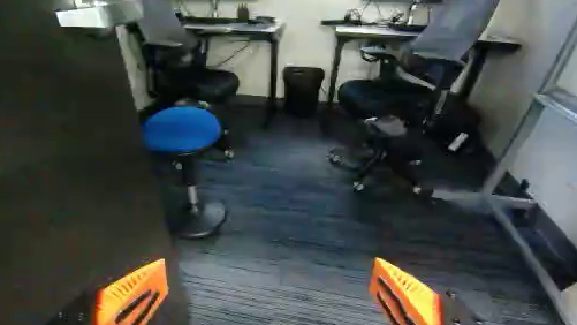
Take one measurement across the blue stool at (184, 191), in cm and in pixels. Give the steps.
True size ≈ 59.4 cm
Endpoints: (181, 107), (187, 237)
Size in the image = √((187 - 181)² + (237 - 107)²) = 130 px
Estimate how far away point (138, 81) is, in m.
2.423
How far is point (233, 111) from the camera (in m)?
2.741
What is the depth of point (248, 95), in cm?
287.9
